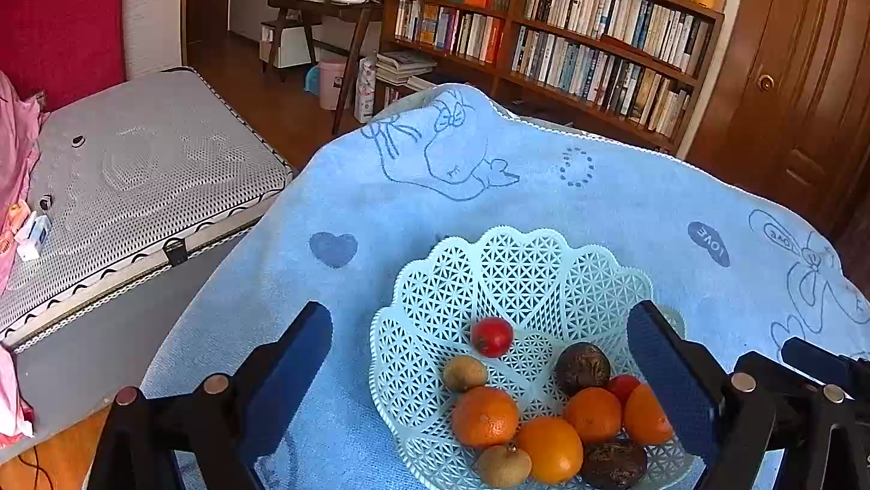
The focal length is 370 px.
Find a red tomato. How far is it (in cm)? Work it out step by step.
Position in the image: (491, 336)
Opposite edges: (469, 337), (513, 337)
Apparent size = 513 - 469 = 44 px
True size ~ 3.0 cm
Depth = focal length * true size / apparent size = 370 * 3.0 / 44 = 25.2 cm
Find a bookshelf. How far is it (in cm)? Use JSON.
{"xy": [559, 30], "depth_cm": 136.4}
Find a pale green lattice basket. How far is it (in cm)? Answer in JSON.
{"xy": [516, 264], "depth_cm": 28.1}
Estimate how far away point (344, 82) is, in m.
1.980
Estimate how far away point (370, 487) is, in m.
0.149
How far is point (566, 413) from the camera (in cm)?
19.8
